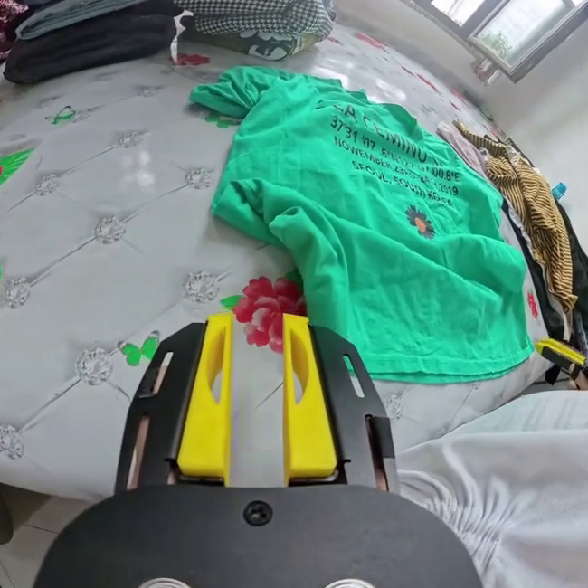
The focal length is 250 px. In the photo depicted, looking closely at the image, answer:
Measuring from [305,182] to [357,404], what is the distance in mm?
288

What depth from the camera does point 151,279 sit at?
21.3cm

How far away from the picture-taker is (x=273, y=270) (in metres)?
0.264

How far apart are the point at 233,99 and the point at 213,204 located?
19.3cm

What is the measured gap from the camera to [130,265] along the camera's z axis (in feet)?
0.687

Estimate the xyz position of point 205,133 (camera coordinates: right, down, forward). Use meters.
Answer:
(-0.114, -0.223, 0.298)

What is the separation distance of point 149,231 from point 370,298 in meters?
0.252

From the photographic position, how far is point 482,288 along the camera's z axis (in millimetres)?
378

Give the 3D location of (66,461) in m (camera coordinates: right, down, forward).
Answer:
(-0.188, 0.139, 0.126)

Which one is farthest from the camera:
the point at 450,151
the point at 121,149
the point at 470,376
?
the point at 450,151

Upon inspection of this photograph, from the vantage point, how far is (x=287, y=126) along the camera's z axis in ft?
1.087

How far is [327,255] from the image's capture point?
24.6 centimetres

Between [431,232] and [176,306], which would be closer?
[176,306]

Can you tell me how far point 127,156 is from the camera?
245 millimetres

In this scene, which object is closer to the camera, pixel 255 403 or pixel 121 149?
pixel 255 403

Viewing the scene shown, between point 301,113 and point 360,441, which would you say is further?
point 301,113

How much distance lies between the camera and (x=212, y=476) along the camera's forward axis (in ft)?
0.181

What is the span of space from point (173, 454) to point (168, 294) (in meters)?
0.184

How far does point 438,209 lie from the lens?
424 mm

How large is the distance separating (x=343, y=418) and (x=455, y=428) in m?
0.330

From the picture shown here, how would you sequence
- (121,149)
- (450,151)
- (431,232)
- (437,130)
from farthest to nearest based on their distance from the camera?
(437,130) > (450,151) > (431,232) > (121,149)

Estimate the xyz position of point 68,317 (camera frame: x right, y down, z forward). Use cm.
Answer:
(-20.1, 1.7, 17.0)

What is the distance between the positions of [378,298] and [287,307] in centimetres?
11.5
